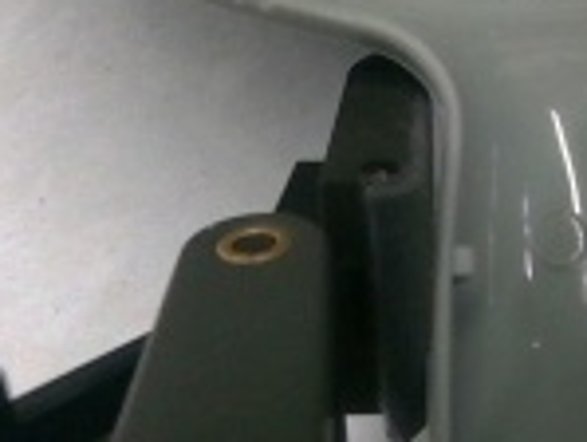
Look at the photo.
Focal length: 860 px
Question: Which is at a greater distance from the camera, the spot at column 533, row 37 or the spot at column 17, row 88?
Answer: The spot at column 17, row 88

Question: Which is at a greater distance from the camera, the spot at column 13, row 151 or the spot at column 502, row 215?
Answer: The spot at column 13, row 151

Question: Which is at a greater distance from the camera, the spot at column 407, row 246 or the spot at column 68, row 211?
Answer: The spot at column 68, row 211

Question: From the camera, how far is the spot at column 403, row 337?
Answer: ~0.083 metres

